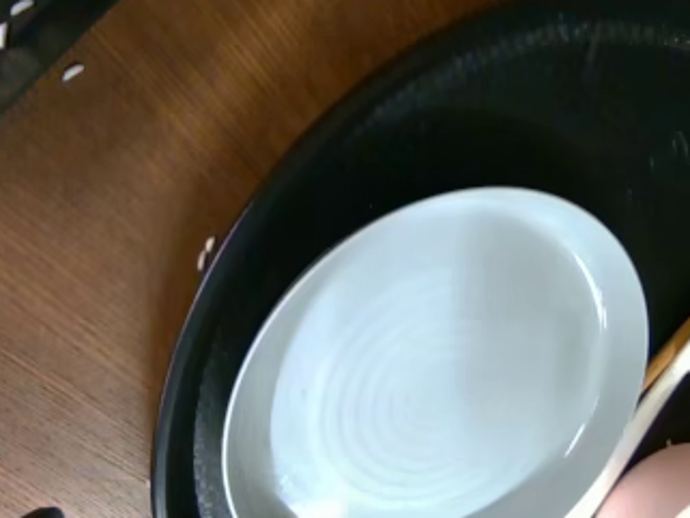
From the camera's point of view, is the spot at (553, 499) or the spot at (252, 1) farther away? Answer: The spot at (553, 499) is the more distant one.
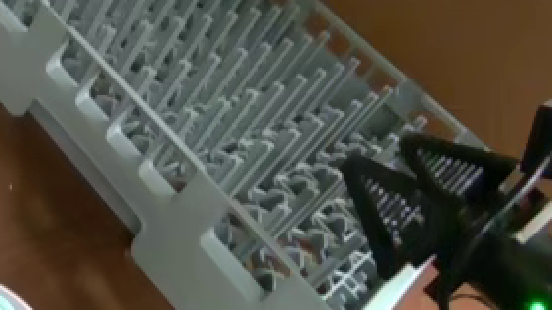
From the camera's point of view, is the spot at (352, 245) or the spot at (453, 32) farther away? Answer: The spot at (453, 32) is the more distant one.
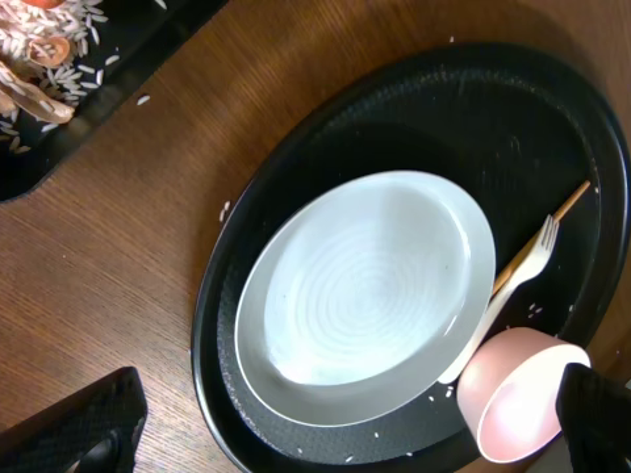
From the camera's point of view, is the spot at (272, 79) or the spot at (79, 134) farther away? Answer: The spot at (272, 79) is the more distant one.
